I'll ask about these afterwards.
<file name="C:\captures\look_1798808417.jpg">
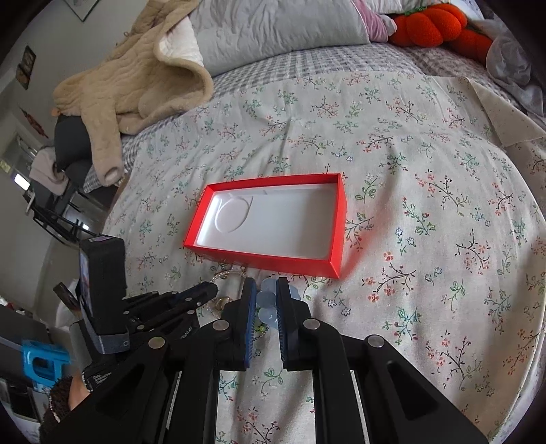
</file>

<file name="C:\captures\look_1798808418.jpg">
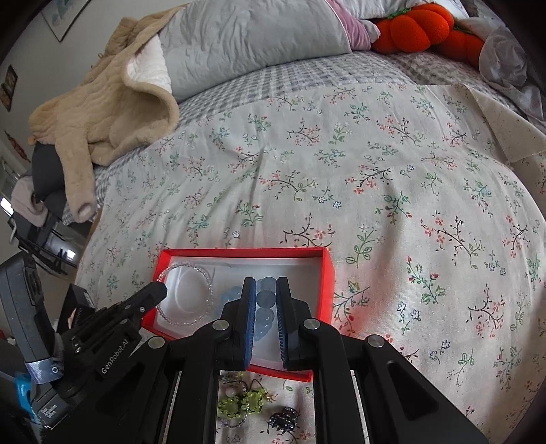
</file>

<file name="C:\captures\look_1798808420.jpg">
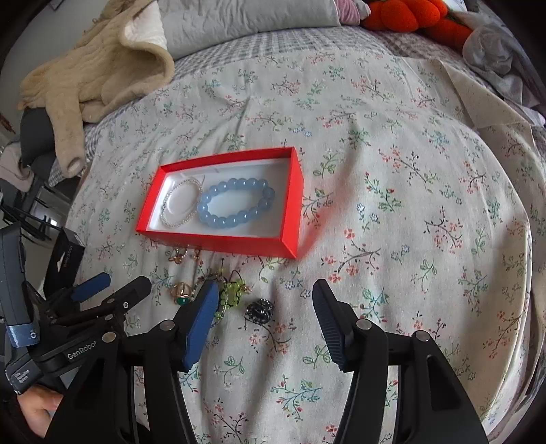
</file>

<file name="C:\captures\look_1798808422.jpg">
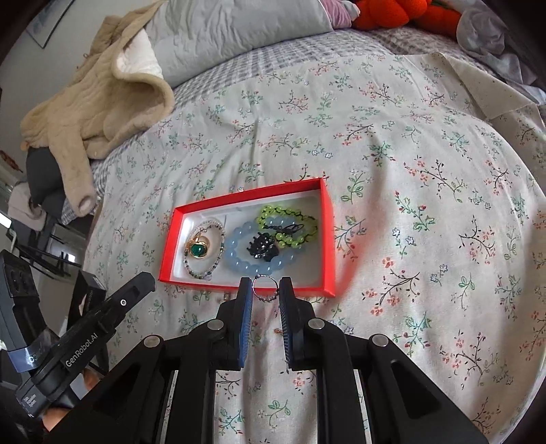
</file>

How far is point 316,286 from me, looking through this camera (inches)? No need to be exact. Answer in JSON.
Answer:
{"value_in": 6}
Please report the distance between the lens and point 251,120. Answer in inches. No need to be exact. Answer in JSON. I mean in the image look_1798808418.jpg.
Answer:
{"value_in": 14}
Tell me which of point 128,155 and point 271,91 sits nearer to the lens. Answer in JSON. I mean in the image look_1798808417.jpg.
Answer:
{"value": "point 271,91"}
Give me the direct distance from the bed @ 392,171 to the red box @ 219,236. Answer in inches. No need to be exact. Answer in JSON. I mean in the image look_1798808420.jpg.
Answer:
{"value_in": 8}
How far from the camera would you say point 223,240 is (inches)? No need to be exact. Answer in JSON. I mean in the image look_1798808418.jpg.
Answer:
{"value_in": 10}
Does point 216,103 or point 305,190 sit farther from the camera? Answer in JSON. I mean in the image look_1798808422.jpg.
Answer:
{"value": "point 216,103"}
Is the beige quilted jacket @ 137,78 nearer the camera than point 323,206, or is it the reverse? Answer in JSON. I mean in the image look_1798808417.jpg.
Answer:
{"value": "point 323,206"}
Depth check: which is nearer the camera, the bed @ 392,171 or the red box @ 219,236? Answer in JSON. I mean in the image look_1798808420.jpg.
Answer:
{"value": "red box"}
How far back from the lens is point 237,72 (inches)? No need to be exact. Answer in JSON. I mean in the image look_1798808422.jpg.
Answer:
{"value_in": 16}
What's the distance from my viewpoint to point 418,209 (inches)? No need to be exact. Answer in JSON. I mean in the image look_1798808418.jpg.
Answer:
{"value_in": 7}
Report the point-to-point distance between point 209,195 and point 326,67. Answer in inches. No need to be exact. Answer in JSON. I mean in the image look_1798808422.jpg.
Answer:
{"value_in": 13}
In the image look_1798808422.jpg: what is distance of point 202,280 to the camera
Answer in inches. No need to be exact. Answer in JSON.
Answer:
{"value_in": 8}
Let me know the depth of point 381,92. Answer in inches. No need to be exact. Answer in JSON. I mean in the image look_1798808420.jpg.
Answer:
{"value_in": 11}
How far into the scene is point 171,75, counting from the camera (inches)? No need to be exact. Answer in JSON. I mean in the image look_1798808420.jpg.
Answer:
{"value_in": 16}
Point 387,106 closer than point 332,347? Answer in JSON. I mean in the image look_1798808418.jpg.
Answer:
{"value": false}
